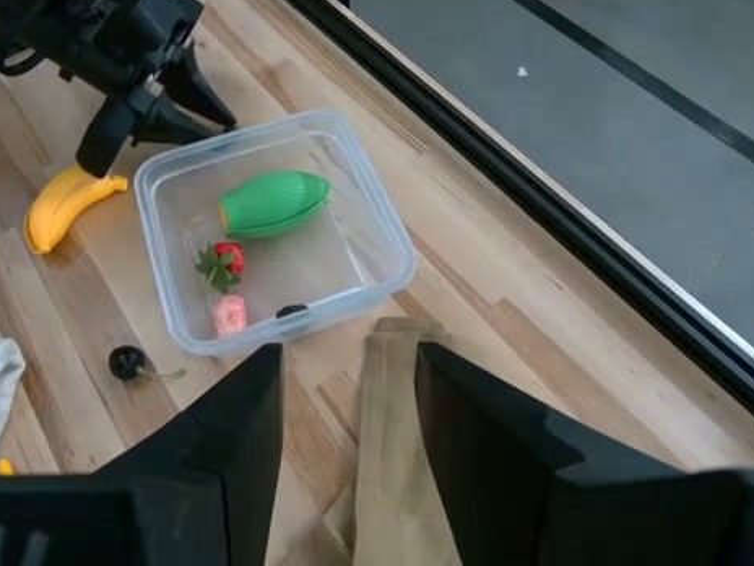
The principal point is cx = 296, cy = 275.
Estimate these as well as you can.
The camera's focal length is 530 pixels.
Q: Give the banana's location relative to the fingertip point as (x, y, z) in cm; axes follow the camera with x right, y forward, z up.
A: (-20.6, 33.3, 8.8)
